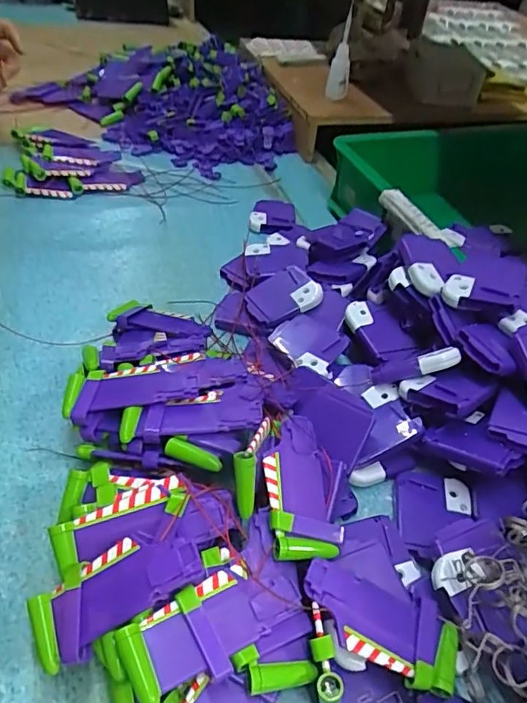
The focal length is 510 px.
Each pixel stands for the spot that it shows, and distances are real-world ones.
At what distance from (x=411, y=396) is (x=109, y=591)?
22.3 cm

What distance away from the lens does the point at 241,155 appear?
67.6cm

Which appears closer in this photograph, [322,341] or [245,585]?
[245,585]

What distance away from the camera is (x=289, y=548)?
275 millimetres

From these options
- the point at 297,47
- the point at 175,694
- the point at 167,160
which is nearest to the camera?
the point at 175,694

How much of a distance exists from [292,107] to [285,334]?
1.312 feet

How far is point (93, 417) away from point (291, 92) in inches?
21.53

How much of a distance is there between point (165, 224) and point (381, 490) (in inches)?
14.28

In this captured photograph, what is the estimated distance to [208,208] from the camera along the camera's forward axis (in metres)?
0.591

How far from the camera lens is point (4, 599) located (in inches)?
11.29

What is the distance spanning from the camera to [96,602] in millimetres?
252

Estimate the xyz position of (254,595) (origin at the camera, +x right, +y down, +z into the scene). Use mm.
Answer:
(-5, 127, 258)

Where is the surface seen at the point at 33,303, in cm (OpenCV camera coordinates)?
(-20.8, -4.3, 47.3)

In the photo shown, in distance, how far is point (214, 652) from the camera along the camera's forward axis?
0.238 meters

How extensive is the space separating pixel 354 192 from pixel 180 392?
1.123ft

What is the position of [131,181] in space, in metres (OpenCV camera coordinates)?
(-0.157, -0.202, 0.629)

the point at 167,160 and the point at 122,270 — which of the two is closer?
the point at 122,270

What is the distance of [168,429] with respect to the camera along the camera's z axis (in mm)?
325

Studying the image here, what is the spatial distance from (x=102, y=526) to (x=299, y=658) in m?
0.124

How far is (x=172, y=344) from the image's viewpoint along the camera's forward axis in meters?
0.400

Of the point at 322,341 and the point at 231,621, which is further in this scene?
the point at 322,341

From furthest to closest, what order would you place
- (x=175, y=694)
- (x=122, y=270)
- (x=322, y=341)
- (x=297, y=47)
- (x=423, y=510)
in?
(x=297, y=47)
(x=122, y=270)
(x=322, y=341)
(x=423, y=510)
(x=175, y=694)

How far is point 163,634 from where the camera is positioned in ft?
0.786
